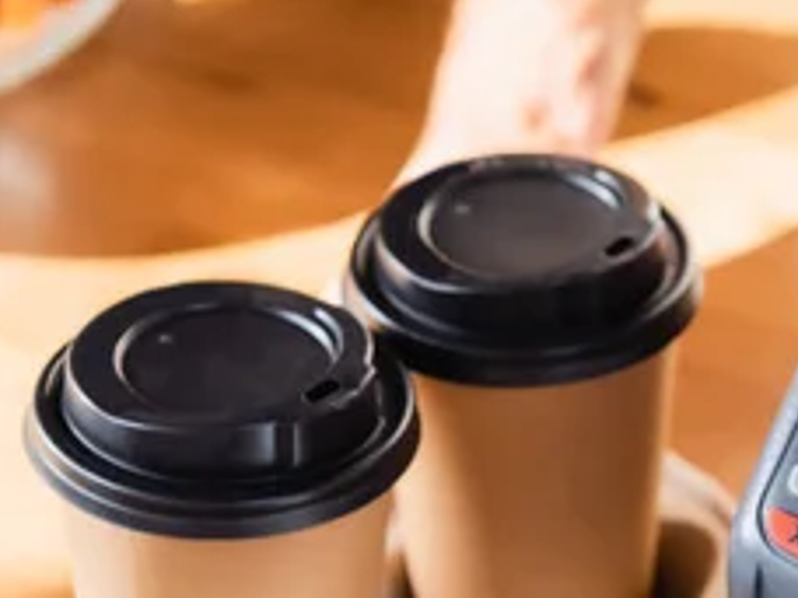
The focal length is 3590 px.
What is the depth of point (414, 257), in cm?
89.6
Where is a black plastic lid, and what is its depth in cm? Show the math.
Position in the image: (222, 414)
Edge pixels: (29, 414), (414, 414)
Apparent size = 414 - 29 = 385 px
Actual size ≈ 9.0 cm
Depth = focal length × actual size / apparent size = 3590 × 9.0 / 385 = 83.9 cm
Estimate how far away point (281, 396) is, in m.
0.841
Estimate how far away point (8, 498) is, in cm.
101.1
